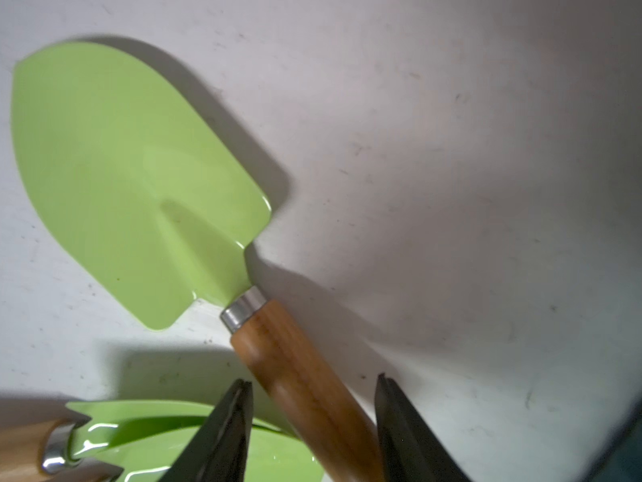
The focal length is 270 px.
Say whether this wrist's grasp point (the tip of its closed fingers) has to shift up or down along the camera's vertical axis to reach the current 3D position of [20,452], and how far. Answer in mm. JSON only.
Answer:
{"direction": "down", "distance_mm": 34}

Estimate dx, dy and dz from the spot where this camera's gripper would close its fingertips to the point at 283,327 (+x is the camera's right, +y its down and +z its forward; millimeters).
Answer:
(-10, -21, 1)

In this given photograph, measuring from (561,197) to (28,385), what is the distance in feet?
0.779

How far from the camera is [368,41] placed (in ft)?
0.288

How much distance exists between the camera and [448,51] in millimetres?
89

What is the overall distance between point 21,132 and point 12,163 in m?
0.014

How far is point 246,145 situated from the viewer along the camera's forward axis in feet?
0.312

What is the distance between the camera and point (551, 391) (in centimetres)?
11.9

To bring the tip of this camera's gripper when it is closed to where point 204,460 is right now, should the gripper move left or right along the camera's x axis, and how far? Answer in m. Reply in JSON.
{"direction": "left", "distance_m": 0.023}

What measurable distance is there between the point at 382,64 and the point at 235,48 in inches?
1.92

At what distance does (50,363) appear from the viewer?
4.66 inches

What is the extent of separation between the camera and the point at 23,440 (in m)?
0.113

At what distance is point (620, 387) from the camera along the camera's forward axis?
0.117 m

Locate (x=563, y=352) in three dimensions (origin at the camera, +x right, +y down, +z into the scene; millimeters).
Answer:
(98, 42, 114)

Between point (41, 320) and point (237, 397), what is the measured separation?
10.2cm

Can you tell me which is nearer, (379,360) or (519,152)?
(519,152)

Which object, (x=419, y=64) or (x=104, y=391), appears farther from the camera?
(x=104, y=391)

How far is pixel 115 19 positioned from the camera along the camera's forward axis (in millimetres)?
86

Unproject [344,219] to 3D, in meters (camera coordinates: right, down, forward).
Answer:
(0.008, -0.008, 0.102)

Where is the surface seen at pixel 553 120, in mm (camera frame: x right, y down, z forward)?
(78, -38, 94)

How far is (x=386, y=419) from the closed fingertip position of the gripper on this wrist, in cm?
2.6

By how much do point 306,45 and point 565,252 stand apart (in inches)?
4.57

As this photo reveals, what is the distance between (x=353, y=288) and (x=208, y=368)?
73mm

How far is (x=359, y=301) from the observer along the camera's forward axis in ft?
0.363

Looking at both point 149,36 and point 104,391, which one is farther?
point 104,391
